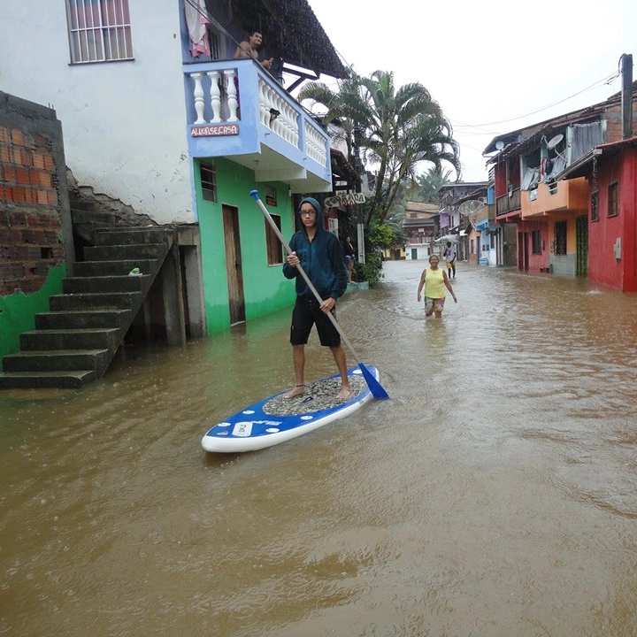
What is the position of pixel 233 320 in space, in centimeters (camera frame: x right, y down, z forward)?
(-162, 4, 1050)

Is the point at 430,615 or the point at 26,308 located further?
the point at 26,308

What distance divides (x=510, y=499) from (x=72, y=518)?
95.4 inches

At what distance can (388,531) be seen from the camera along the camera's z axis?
277cm

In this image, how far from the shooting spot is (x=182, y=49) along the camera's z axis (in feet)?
28.0

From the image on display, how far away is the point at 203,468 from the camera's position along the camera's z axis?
366 centimetres

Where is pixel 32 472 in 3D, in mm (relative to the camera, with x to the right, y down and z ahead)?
(-1914, 1032, 3699)

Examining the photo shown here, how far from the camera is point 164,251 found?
7.78m

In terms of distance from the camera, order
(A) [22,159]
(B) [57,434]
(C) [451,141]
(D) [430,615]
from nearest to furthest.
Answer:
(D) [430,615] < (B) [57,434] < (A) [22,159] < (C) [451,141]

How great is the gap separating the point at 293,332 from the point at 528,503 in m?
2.59

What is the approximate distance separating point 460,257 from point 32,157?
158ft

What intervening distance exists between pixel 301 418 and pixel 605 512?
216cm

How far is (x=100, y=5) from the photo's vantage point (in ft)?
28.6

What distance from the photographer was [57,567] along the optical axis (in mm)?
2594

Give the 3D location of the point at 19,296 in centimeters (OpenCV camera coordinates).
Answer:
(-350, -25, 646)

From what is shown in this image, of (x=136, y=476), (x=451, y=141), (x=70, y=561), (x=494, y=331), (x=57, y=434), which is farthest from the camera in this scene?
(x=451, y=141)

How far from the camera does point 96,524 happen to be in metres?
2.99

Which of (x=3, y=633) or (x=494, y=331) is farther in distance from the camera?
(x=494, y=331)

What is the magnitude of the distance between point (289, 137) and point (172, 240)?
12.6 ft

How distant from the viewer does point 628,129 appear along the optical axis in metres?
17.3

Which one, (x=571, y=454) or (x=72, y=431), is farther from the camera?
(x=72, y=431)

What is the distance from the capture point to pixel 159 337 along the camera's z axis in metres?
9.02

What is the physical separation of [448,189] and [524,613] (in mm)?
52805
